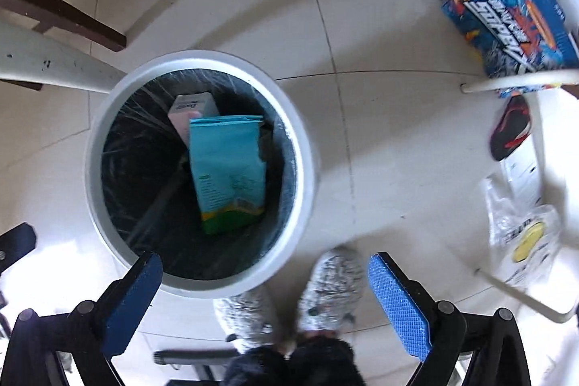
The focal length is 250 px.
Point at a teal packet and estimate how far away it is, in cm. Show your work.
Position in the image: (228, 167)
Edge pixels: (192, 176), (265, 172)
Size in the image = √((265 − 192)² + (176 − 172)²) = 73 px
True size ≈ 8.9 cm
Depth = focal length × true size / size in the image = 250 × 8.9 / 73 = 30.5 cm
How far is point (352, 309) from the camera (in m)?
0.42
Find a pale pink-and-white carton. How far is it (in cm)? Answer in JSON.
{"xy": [194, 110], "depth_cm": 25.4}
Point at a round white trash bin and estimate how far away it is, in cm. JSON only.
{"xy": [307, 159], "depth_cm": 19.3}
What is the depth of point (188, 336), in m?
0.54
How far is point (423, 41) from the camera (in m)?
0.39
